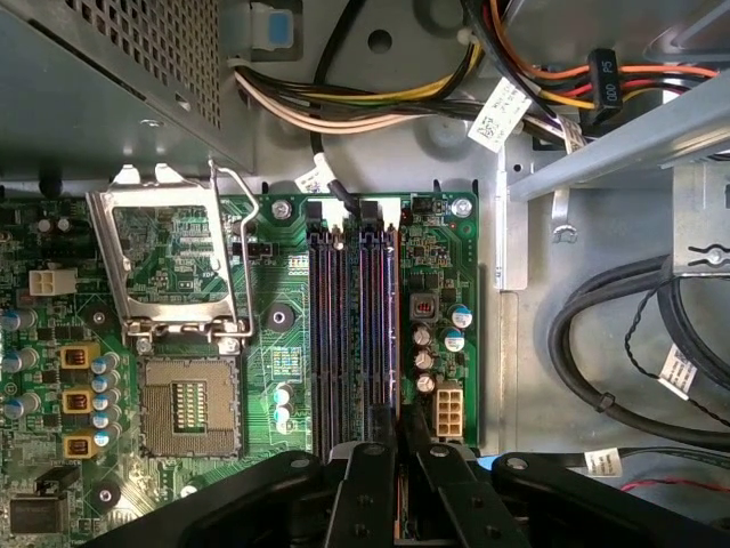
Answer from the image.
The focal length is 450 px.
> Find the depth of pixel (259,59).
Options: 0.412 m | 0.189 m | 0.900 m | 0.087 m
0.189 m
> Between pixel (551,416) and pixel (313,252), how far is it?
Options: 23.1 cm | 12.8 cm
12.8 cm
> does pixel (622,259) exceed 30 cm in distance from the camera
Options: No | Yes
No
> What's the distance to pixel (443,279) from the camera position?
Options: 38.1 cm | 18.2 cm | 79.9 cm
18.2 cm
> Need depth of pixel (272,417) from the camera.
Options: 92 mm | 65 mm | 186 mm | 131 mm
186 mm
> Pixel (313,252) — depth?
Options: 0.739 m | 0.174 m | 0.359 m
0.174 m
